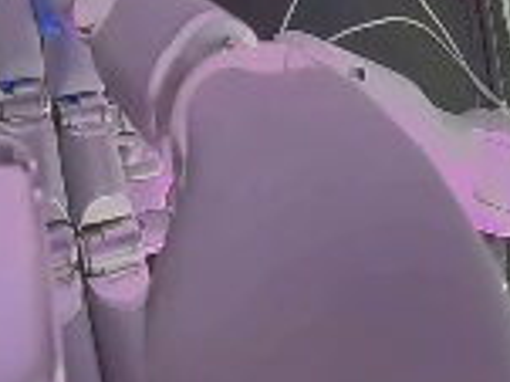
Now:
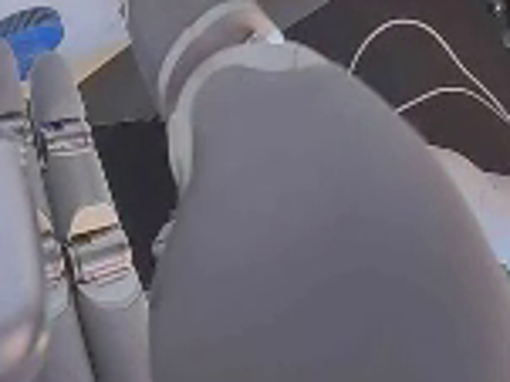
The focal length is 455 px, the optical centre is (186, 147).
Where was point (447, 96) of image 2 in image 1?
[401, 25]
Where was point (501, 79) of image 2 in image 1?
[454, 22]
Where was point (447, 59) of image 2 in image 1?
out of view
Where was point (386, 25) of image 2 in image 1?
out of view
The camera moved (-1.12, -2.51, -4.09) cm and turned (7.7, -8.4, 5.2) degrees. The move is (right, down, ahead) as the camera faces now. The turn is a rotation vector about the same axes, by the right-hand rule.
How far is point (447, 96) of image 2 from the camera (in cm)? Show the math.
Same point in image 1: (401, 25)
Lens distortion: too large to triangulate
Depth by eye: about 68.7 cm
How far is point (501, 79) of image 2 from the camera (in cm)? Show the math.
Same point in image 1: (454, 22)
Lens distortion: too large to triangulate
Depth by eye: about 66.7 cm
